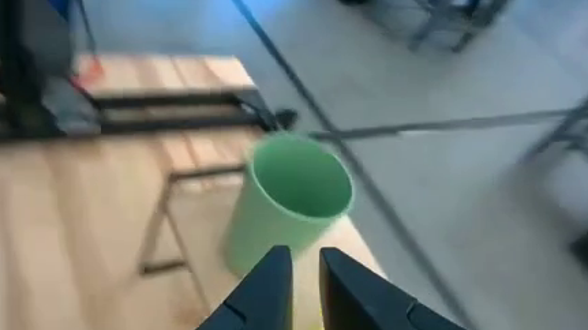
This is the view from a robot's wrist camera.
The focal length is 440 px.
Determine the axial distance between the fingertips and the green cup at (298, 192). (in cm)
26.3

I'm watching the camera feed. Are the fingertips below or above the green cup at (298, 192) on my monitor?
below

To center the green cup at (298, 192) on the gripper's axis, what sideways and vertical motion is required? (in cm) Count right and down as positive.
0.9, 8.1

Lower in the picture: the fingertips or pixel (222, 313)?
pixel (222, 313)

